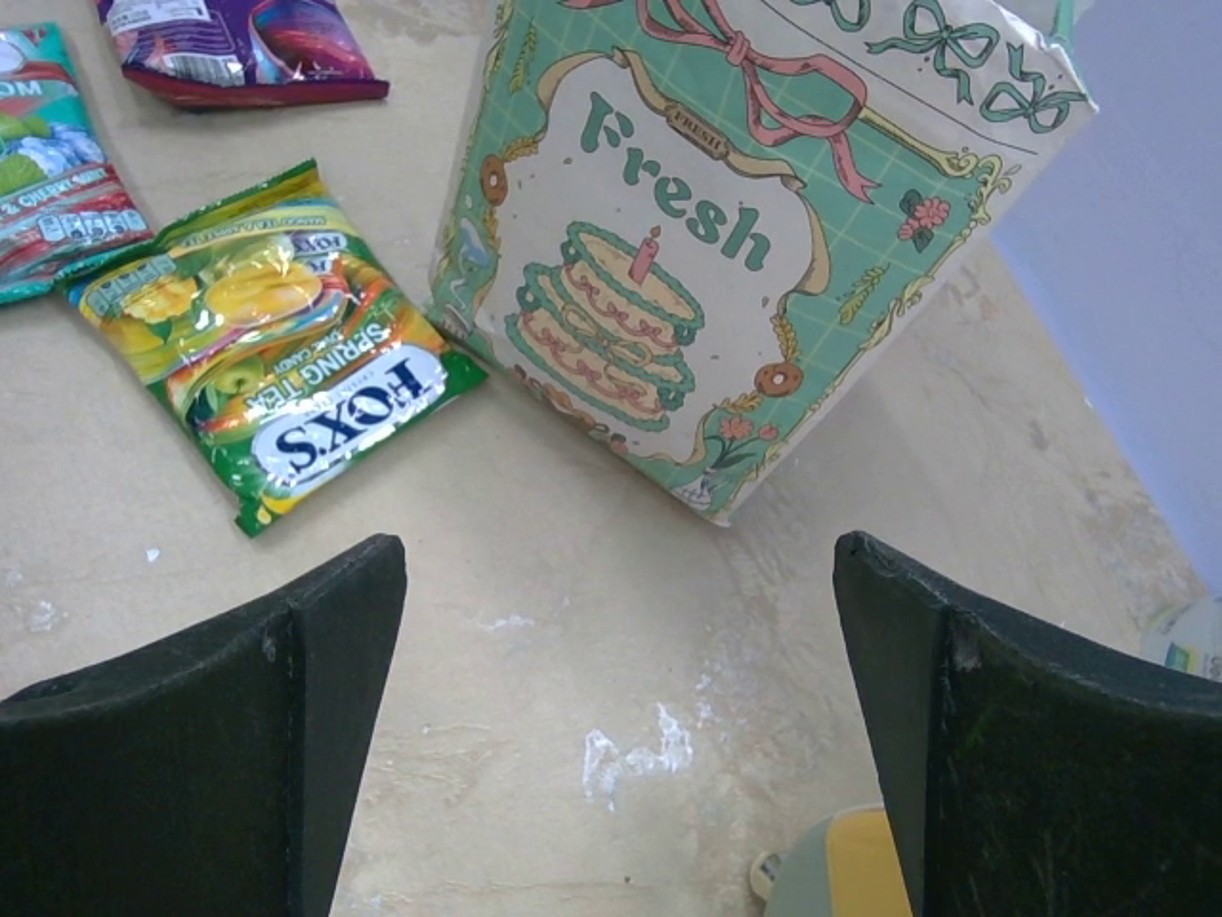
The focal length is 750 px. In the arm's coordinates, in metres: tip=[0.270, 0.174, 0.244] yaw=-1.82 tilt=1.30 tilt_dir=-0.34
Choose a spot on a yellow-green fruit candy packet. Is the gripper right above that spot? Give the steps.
Yellow-green fruit candy packet: pixel (256, 316)
Going straight down, the gripper lands at: (470, 681)
Gap right in the image ≈ -0.118 m
Gap up in the image ≈ 0.160 m
Image right, in the arm's axes = (cos(yaw), sin(yaw)) = (cos(-1.82), sin(-1.82)) = (-0.247, -0.969)
Image up, in the arm's axes = (-sin(yaw), cos(yaw)) = (0.969, -0.247)
Move = gap right × image right + gap up × image up = -0.118 × (-0.247, -0.969) + 0.160 × (0.969, -0.247) = (0.184, 0.075) m
New position = tip + move = (0.270, 0.174) + (0.184, 0.075) = (0.454, 0.249) m
Distance to move = √(0.184² + 0.075²) = 0.199 m
Lined up (within 0.02 m)? 0.199 ≥ 0.02, so no
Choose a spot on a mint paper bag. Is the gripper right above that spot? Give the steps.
Mint paper bag: pixel (715, 195)
Going straight down, the gripper lands at: (470, 681)
Gap right in the image ≈ 0.055 m
Gap up in the image ≈ 0.153 m
Image right, in the arm's axes = (cos(yaw), sin(yaw)) = (cos(-1.82), sin(-1.82)) = (-0.247, -0.969)
Image up, in the arm's axes = (-sin(yaw), cos(yaw)) = (0.969, -0.247)
Move = gap right × image right + gap up × image up = 0.055 × (-0.247, -0.969) + 0.153 × (0.969, -0.247) = (0.135, -0.091) m
New position = tip + move = (0.270, 0.174) + (0.135, -0.091) = (0.405, 0.083) m
Distance to move = √(0.135² + (-0.091)²) = 0.163 m
Lined up (within 0.02 m)? 0.163 ≥ 0.02, so no
